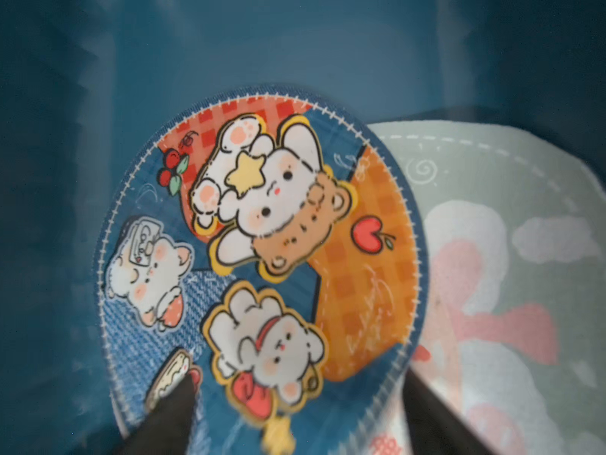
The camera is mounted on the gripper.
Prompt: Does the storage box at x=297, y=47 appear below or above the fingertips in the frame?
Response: above

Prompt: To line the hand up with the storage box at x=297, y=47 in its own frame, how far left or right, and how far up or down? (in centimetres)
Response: 0.2 cm to the left; 11.1 cm up

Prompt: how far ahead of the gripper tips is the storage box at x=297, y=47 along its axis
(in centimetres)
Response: 11.2 cm

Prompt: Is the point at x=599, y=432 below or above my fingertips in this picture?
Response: below

